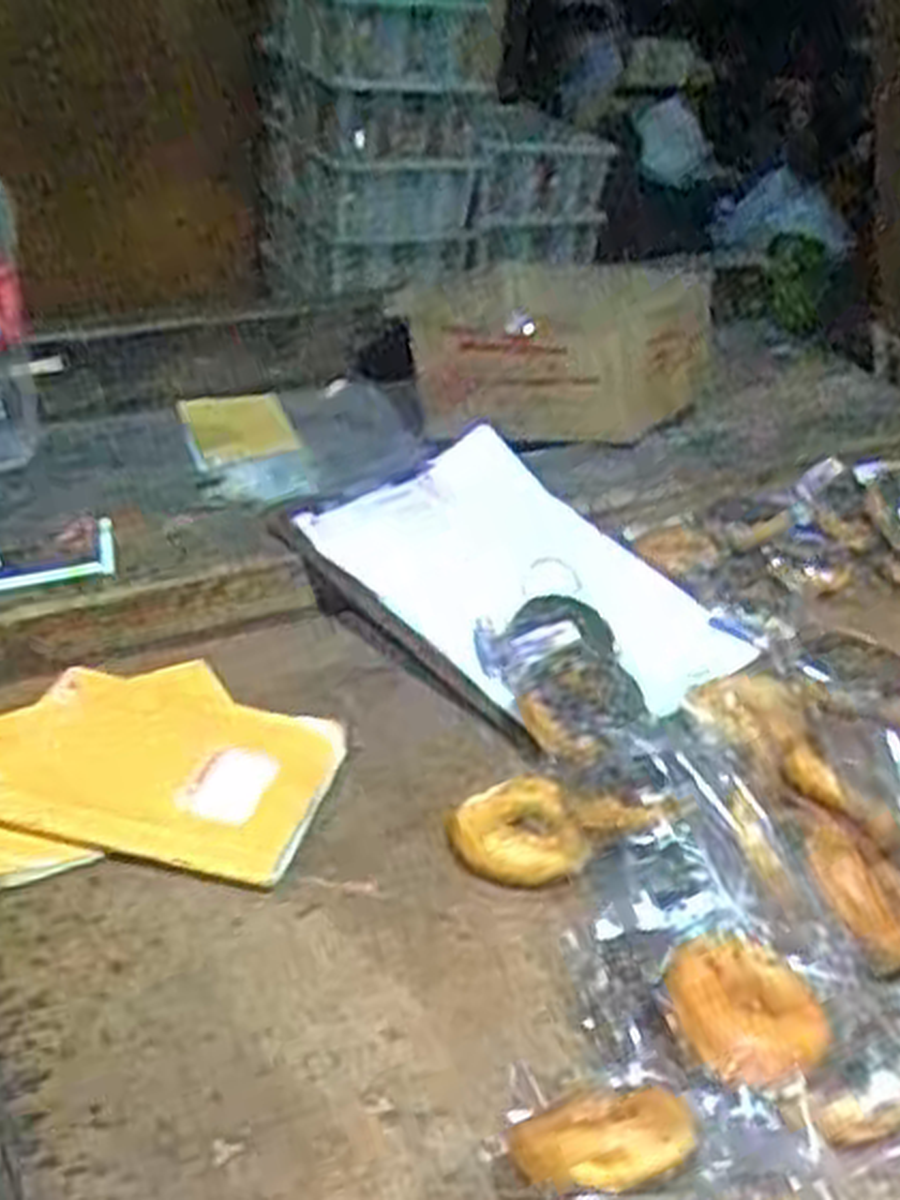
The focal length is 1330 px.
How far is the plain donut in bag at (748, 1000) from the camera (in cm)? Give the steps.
Edges: (665, 1009), (825, 1010)
True span ≈ 8.2 cm
Span in the image = sqrt((825 - 665)^2 + (1010 - 1009)^2) = 160 px
Distance from the camera = focal length * true span / span in the image = 1330 * 8.2 / 160 = 68.2 cm
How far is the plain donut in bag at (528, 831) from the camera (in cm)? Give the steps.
Edges: (448, 841), (591, 841)
True span ≈ 9.1 cm
Span in the image = 591 - 448 = 143 px
Distance from the camera = focal length * true span / span in the image = 1330 * 9.1 / 143 = 84.6 cm
